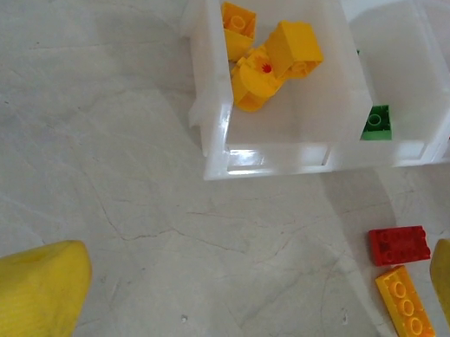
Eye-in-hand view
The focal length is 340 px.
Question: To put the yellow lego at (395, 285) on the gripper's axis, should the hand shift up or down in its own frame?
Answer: down

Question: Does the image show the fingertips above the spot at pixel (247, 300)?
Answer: yes

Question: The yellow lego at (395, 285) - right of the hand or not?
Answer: yes

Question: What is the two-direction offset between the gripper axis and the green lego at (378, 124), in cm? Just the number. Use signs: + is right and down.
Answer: [12.5, 7.6]

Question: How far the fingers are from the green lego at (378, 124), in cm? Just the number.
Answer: 29.0

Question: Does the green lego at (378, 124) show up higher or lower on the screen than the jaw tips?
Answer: higher

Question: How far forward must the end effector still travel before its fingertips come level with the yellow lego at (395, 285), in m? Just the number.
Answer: 0.141

